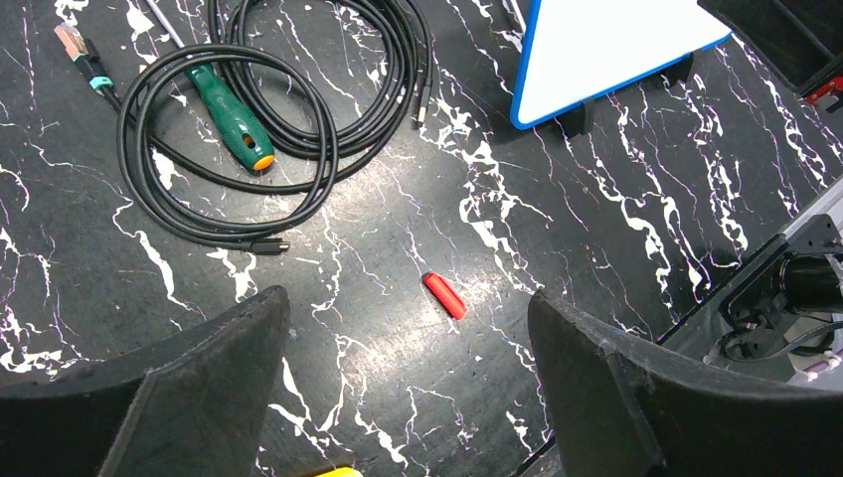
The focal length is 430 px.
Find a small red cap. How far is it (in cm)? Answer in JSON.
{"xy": [444, 295], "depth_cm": 34.3}
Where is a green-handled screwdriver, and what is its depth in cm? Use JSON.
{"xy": [231, 116], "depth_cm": 29.3}
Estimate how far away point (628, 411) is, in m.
0.080
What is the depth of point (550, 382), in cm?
12.4
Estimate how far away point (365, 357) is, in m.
0.329
